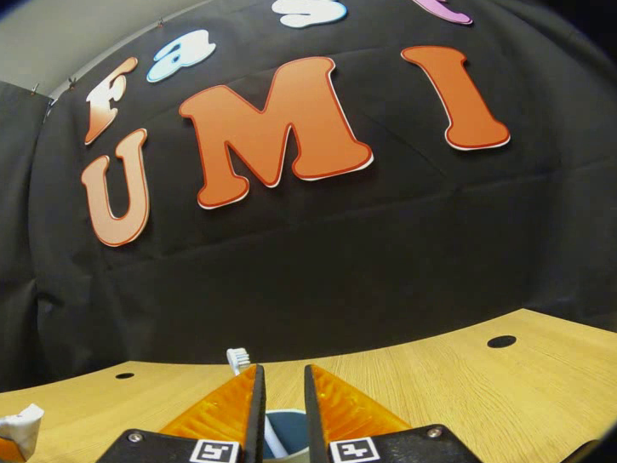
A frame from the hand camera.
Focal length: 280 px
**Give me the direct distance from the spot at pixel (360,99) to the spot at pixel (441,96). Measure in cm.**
My estimate is 17.1 cm.

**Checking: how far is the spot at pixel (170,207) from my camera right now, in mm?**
It's about 557 mm away.

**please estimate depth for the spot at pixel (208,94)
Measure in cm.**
51.1 cm from the camera.

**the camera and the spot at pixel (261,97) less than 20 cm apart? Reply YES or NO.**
NO

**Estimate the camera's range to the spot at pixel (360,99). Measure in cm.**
Estimated at 46.7 cm.

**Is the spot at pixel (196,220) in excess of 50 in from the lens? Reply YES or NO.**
NO

